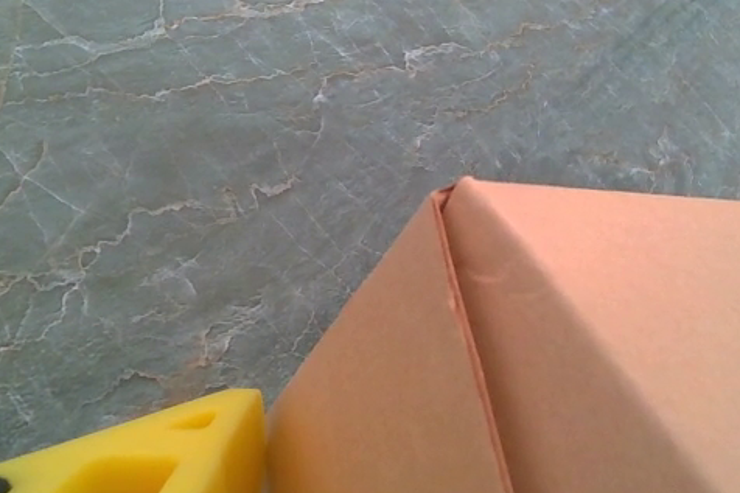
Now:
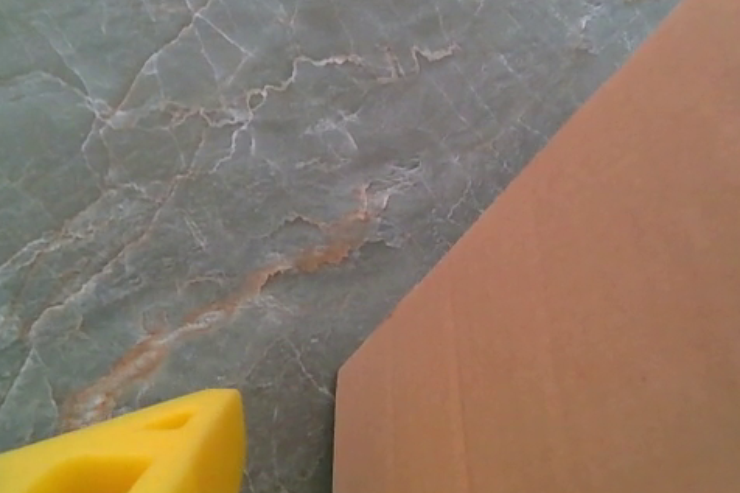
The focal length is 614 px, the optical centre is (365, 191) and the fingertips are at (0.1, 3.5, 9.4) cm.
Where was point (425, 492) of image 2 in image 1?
out of view
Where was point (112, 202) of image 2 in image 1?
out of view
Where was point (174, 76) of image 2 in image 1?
out of view
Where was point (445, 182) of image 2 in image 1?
[288, 316]
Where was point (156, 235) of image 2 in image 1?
out of view
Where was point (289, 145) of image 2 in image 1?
[124, 300]
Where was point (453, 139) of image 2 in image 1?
[294, 271]
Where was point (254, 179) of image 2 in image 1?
[86, 340]
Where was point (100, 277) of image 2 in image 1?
out of view
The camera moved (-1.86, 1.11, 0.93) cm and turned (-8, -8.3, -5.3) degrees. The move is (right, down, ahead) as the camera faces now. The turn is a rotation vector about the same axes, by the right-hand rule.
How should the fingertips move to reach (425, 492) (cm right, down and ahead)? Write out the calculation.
Match in image 1: out of view, so can't triangulate
Depth by eye ≈ 7.9 cm
Right of the camera = (x - centre x) · depth / focal length = (425 - 365) · 7.9 / 614 = 0.8 cm
Down from the camera = (y - centre y) · depth / focal length = (492 - 191) · 7.9 / 614 = 3.9 cm
Offset = (right, down, depth) - fingertips = (0.8, 3.9, 7.9) - (0.1, 3.5, 9.4) = (0.7, 0.4, -1.5) cm
Would closing now pinch that exact spot? yes
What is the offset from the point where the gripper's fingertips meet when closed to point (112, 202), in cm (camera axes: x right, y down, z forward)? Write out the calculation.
Match in image 1: out of view, so can't triangulate
Depth by eye ≈ 12.2 cm
Right of the camera = (x - centre x) · depth / focal length = (112 - 365) · 12.2 / 614 = -5.0 cm
Down from the camera = (y - centre y) · depth / focal length = (202 - 191) · 12.2 / 614 = 0.2 cm
Offset = (right, down, depth) - fingertips = (-5.0, 0.2, 12.2) - (0.1, 3.5, 9.4) = (-5.1, -3.3, 2.8) cm
Would closing now pinch that exact spot? no
